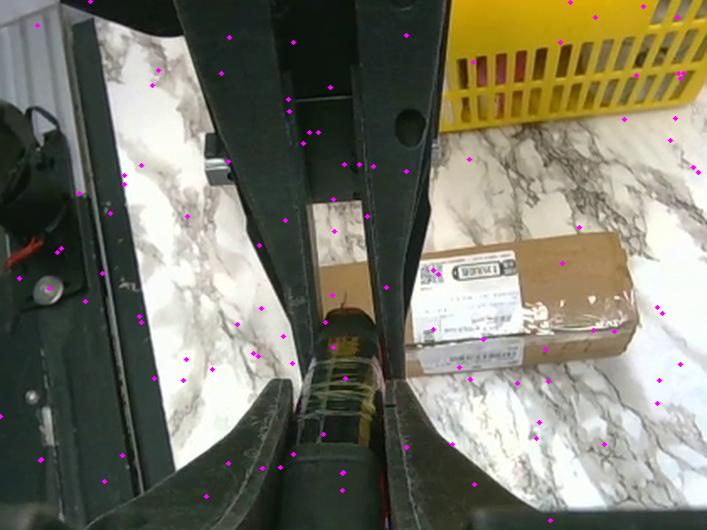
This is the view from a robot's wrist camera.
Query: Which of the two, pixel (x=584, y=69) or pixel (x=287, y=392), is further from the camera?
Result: pixel (x=584, y=69)
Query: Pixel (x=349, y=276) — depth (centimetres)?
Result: 49.0
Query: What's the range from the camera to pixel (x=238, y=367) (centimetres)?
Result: 55.8
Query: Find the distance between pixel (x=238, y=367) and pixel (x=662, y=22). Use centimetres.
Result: 42.0
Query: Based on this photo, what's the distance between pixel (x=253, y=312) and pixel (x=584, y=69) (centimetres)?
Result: 33.7
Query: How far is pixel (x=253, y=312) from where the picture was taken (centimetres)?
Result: 57.8
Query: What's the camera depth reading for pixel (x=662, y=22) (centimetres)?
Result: 47.7
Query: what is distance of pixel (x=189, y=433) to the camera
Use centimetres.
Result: 54.0
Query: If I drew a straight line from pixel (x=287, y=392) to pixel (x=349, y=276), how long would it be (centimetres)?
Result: 35.7
